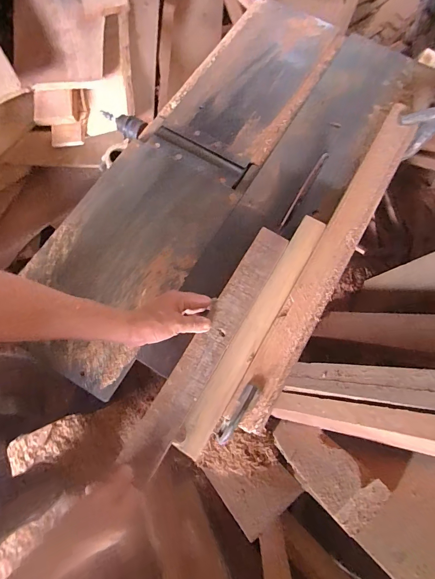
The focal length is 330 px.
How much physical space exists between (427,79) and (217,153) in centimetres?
55.1

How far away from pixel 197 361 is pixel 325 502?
1.275 feet

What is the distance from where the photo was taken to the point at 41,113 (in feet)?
3.428

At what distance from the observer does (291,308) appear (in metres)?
0.559

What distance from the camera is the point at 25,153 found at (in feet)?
3.405

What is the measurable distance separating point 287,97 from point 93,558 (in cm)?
130.9

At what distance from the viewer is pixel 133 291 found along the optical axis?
606 millimetres

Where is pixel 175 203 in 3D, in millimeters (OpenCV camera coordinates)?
(-82, -171, 658)

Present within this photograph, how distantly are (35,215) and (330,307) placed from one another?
102.3 cm

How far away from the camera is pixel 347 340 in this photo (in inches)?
36.10

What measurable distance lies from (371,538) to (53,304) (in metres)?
0.642

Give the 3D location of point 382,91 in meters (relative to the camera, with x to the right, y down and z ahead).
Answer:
(0.375, -0.450, 0.757)

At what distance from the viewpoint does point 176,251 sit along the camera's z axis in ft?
2.067

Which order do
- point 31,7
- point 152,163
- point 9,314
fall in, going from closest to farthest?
point 9,314
point 152,163
point 31,7

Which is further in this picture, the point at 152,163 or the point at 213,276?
the point at 152,163

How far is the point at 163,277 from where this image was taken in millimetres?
615

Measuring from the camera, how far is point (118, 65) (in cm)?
112.5

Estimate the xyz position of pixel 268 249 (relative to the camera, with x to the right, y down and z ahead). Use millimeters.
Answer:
(88, -70, 578)

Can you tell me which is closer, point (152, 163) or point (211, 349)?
point (211, 349)

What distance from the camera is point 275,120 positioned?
72.8 cm

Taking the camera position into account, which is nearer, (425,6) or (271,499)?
(271,499)

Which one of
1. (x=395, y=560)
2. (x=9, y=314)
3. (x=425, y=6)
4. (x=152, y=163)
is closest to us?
(x=9, y=314)

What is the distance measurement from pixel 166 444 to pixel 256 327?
0.746 feet
